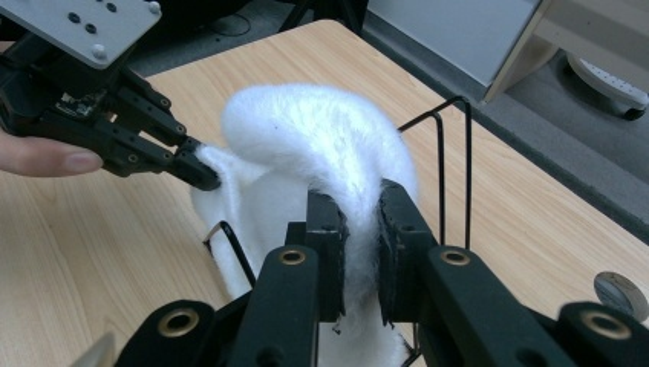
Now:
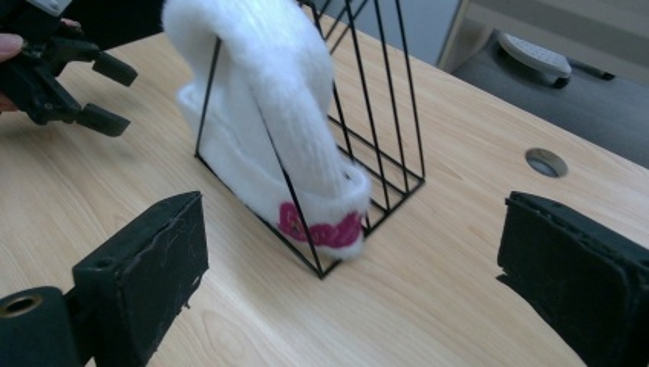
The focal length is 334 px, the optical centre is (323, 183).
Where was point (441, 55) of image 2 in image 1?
[498, 72]
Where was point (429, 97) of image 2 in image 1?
[483, 179]
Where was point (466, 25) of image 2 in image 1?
[533, 41]
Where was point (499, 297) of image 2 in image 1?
out of view
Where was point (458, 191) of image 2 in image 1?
hidden
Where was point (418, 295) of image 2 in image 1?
out of view
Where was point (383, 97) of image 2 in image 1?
[428, 175]
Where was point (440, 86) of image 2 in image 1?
[497, 164]
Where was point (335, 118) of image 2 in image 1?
hidden
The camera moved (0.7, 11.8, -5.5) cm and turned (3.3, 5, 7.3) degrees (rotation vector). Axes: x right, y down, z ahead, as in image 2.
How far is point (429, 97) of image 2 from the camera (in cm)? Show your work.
In image 1: (483, 179)
Lens distortion: small
Corrected for the turn = (483, 179) rotated by (-3.3, -5, -7.3) degrees = (448, 180)
Parallax in y = 180 − 97 = 83 px
Pixels from centre = 180 − 183 = -3 px
Depth = (focal length × move down − pixels from centre × move ahead) ÷ parallax = (334 × 11.8 − (-3) × (-5.5)) ÷ 83 = (3941.2 − 16.5) ÷ 83 = 3924.7 ÷ 83 = 47.3 cm
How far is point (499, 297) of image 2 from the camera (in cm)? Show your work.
In image 1: out of view, so can't triangulate
Depth by eye ≈ 28.1 cm
